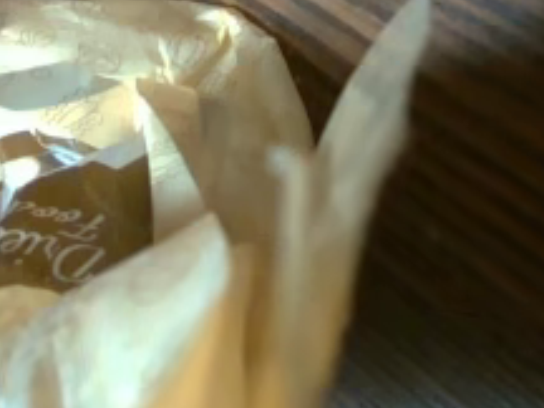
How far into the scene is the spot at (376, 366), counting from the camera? Approximately 5.0 in.
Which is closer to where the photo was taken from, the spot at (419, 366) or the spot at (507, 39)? The spot at (507, 39).
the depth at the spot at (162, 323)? Approximately 3.3 in.
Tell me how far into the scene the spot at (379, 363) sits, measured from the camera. Approximately 4.9 in.
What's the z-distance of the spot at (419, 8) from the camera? Approximately 3.8 in.
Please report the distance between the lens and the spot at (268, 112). Approximately 4.5 in.
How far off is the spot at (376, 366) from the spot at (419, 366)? Approximately 0.3 in.
